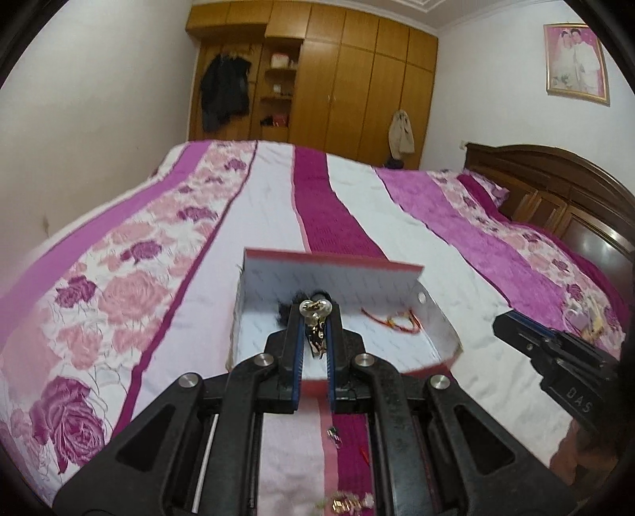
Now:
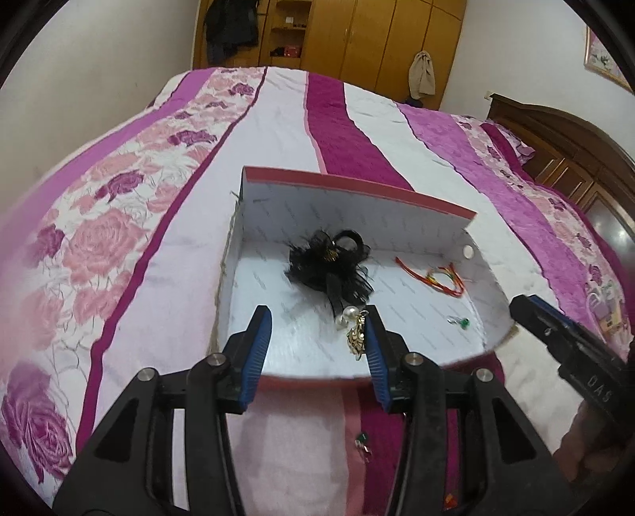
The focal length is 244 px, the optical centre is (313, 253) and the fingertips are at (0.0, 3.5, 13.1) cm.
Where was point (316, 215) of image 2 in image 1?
[297, 280]
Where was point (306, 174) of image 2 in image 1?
[289, 253]
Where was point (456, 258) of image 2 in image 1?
[414, 303]
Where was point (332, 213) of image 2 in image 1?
[309, 278]
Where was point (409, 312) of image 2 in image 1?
[371, 347]
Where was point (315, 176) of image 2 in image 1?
[295, 254]
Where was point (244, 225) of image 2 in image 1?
[245, 289]
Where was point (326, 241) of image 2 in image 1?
[304, 299]
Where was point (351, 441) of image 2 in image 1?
[325, 432]
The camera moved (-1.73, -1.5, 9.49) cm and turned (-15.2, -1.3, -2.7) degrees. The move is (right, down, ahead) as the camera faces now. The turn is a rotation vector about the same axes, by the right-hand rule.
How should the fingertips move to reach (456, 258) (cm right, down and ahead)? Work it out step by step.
In image 1: (414, 303)
Lens distortion: too large to triangulate
Estimated depth ≈ 27.9 cm
Right of the camera ≈ 18.7 cm
Down from the camera ≈ 0.7 cm
Offset = (right, down, depth) − fingertips = (18.7, 0.7, 27.9) − (0.0, 3.5, 13.1) = (18.7, -2.8, 14.8) cm
Would the fingertips close on that exact spot? no
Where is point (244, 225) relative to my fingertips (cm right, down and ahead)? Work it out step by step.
In image 1: (245, 289)
Lens distortion: small
With the camera's turn undone = (245, 289) rotated by (15.2, 1.3, 2.7) degrees = (251, 221)
Shift in x = 251 − 244 = 7 px, too small to triangulate
Estimated depth ≈ 23.4 cm
Right of the camera ≈ -6.8 cm
Down from the camera ≈ -2.8 cm
Offset = (right, down, depth) − fingertips = (-6.8, -2.8, 23.4) − (0.0, 3.5, 13.1) = (-6.8, -6.3, 10.3) cm
Would the fingertips close on that exact spot? no
